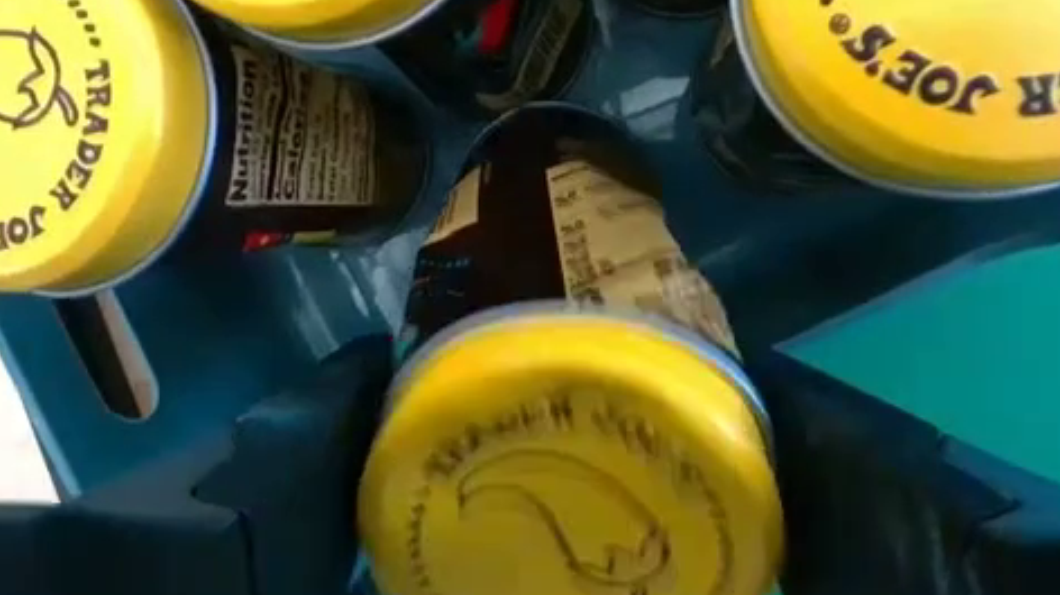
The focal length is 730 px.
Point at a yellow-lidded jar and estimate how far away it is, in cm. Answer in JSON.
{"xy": [569, 510], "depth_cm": 7.4}
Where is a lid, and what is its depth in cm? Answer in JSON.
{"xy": [30, 88], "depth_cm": 8.8}
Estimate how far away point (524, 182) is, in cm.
11.1
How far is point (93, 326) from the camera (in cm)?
15.4
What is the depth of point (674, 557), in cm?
7.3
